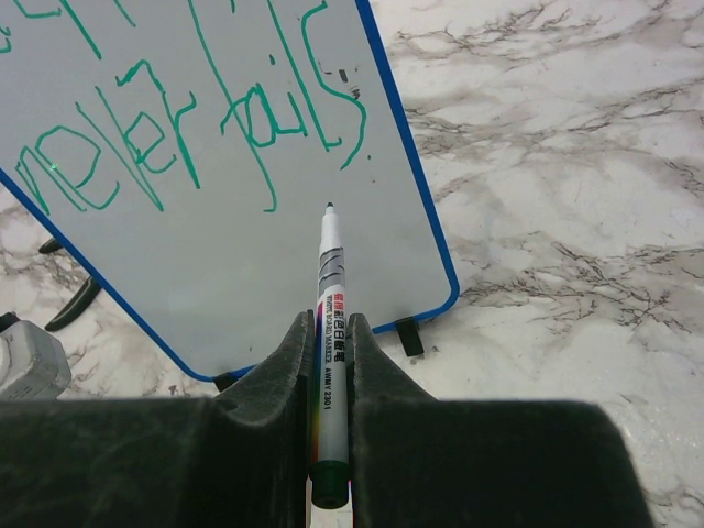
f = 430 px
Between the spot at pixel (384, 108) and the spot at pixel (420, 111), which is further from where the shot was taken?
The spot at pixel (420, 111)

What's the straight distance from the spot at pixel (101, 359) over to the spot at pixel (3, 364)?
22.5 centimeters

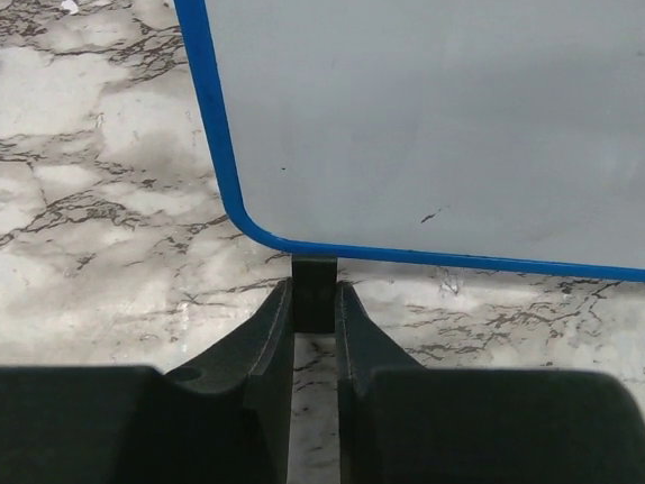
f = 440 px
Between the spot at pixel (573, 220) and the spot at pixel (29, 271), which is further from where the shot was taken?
The spot at pixel (29, 271)

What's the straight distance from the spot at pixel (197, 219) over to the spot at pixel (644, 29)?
13.9 centimeters

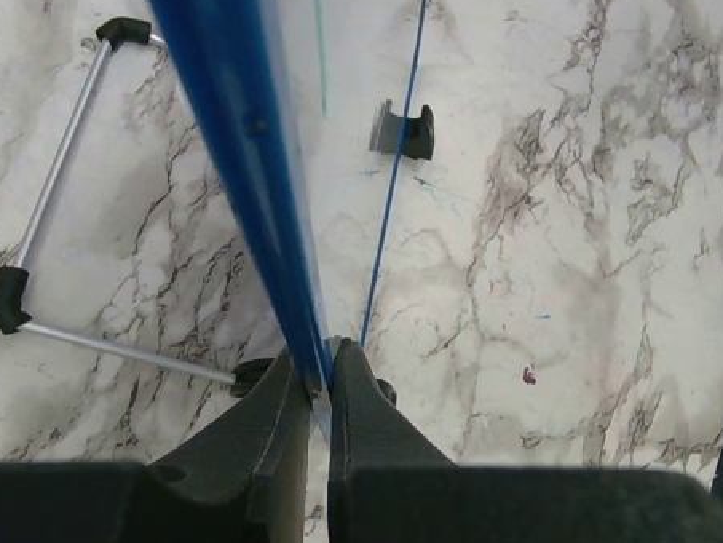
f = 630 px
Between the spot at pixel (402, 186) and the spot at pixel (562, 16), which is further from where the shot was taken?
The spot at pixel (562, 16)

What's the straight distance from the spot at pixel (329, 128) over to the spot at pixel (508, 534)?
31.1 centimeters

